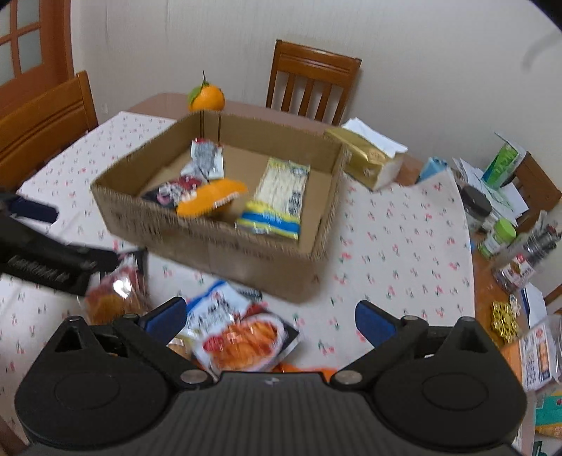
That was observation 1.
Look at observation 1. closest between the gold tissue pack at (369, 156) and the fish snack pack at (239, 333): the fish snack pack
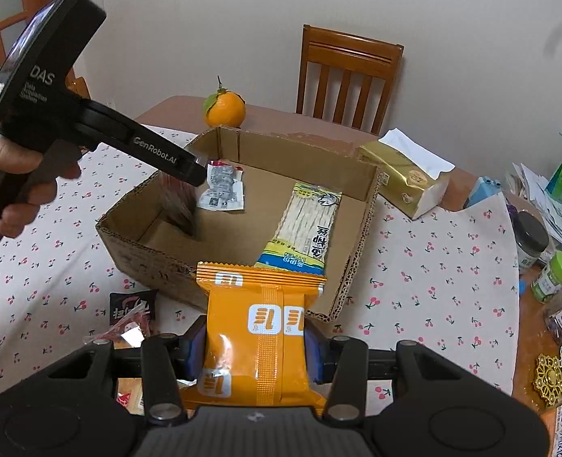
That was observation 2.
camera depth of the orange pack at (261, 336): 12 centimetres
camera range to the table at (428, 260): 38 centimetres
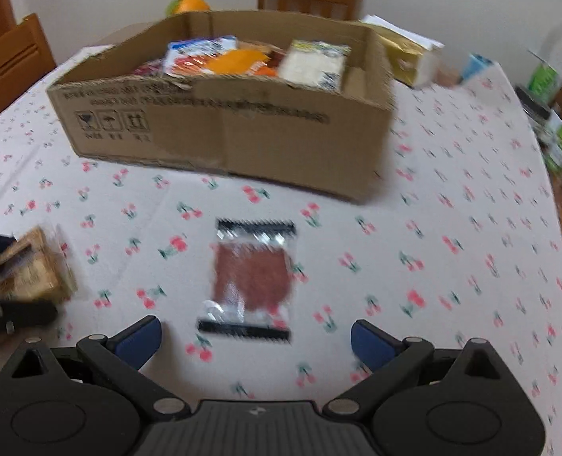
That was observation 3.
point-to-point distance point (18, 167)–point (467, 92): 60 centimetres
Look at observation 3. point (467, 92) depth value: 36 centimetres
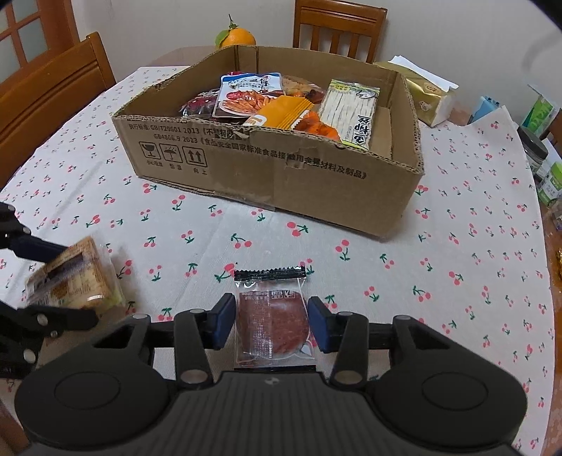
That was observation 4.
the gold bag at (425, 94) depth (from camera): 30 centimetres
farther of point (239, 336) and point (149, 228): point (149, 228)
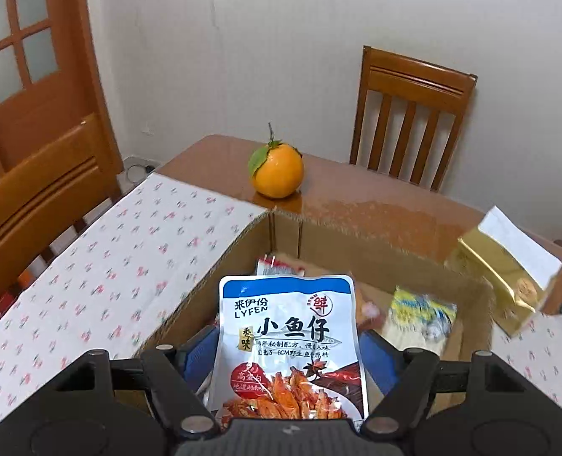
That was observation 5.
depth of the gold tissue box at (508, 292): 28 centimetres
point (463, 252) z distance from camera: 33 centimetres
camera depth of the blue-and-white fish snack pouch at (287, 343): 13 centimetres
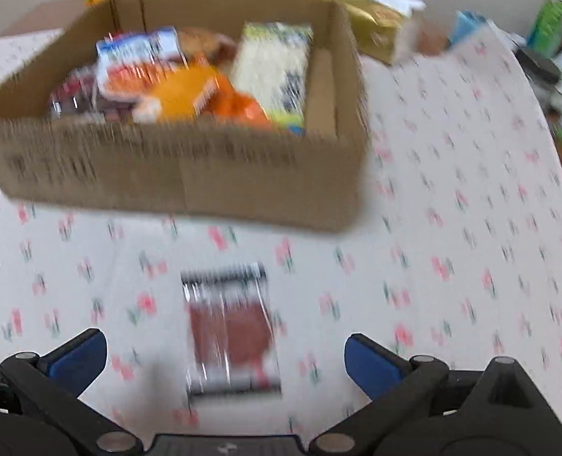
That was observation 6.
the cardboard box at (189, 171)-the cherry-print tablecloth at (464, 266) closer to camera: the cardboard box
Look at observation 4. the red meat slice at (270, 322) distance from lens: 14 centimetres
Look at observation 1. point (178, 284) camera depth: 26 centimetres
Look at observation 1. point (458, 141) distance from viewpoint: 102 centimetres
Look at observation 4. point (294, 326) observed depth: 14 centimetres
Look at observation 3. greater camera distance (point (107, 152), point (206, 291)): point (107, 152)
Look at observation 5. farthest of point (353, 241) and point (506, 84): point (506, 84)
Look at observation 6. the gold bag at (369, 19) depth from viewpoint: 37 centimetres
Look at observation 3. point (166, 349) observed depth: 14 centimetres
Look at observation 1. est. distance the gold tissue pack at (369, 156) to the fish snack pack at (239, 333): 35 centimetres
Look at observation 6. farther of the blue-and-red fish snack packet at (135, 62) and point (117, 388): the blue-and-red fish snack packet at (135, 62)
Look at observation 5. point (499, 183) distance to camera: 99 centimetres
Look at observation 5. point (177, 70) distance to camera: 138 centimetres
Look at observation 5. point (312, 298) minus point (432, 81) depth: -71 centimetres
